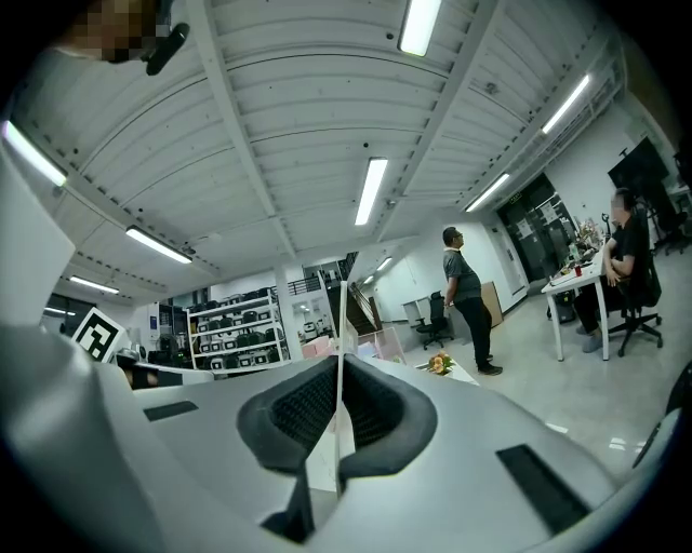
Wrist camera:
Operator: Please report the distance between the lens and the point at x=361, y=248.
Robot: 154 in, roughly.
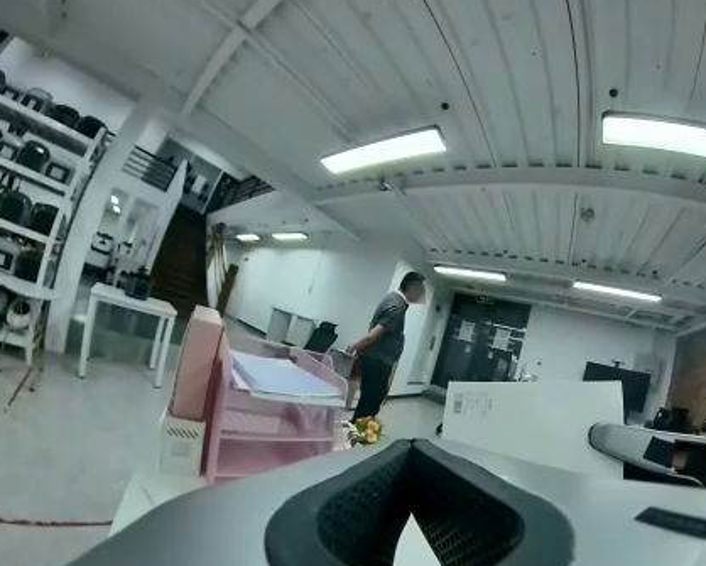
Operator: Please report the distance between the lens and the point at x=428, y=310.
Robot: 181 in, roughly.
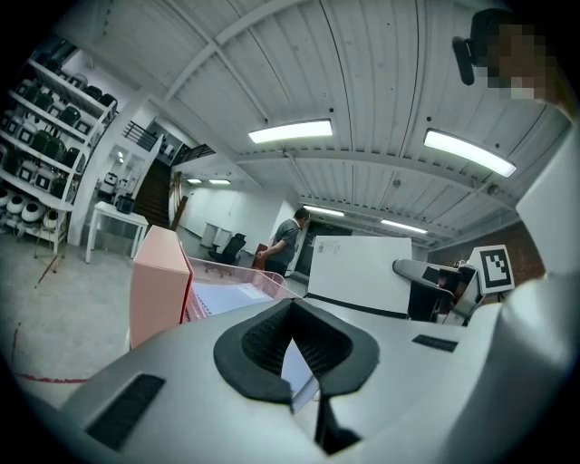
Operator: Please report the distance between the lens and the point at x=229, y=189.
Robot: 172 in, roughly.
